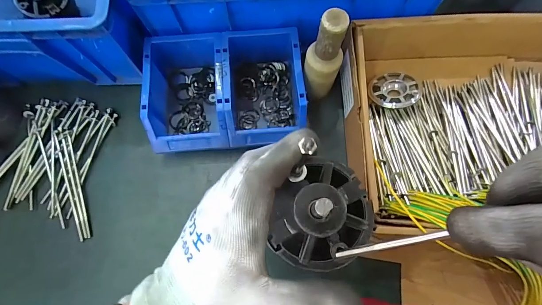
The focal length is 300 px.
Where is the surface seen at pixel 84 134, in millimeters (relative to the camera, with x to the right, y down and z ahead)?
(-281, -26, 451)

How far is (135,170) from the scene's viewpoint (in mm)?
451

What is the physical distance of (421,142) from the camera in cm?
41.5

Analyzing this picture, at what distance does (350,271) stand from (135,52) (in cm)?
43.0

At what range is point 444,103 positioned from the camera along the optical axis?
43.1cm

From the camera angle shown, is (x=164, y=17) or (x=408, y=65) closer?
(x=164, y=17)

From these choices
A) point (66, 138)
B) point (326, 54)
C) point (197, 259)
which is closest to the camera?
point (197, 259)

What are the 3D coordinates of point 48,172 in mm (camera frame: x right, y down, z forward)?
(-315, 28, 424)

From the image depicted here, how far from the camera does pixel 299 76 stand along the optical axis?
397mm

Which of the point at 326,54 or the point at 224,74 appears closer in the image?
the point at 326,54

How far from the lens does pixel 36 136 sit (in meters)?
0.435

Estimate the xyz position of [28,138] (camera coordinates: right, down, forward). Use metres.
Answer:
(-0.353, -0.020, 0.435)

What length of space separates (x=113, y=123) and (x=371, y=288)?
43.7 cm

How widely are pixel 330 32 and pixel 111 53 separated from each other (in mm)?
287

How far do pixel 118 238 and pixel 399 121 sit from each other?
433mm

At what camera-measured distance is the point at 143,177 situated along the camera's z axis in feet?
1.478

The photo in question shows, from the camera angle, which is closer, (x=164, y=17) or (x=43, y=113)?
(x=164, y=17)

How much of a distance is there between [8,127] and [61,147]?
0.126 metres

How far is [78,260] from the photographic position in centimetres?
40.6

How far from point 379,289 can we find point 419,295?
4.8 cm

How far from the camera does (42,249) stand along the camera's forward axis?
415 millimetres

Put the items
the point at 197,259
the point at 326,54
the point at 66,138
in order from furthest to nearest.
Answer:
the point at 66,138 > the point at 326,54 > the point at 197,259

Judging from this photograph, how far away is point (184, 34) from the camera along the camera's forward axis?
42.2 cm
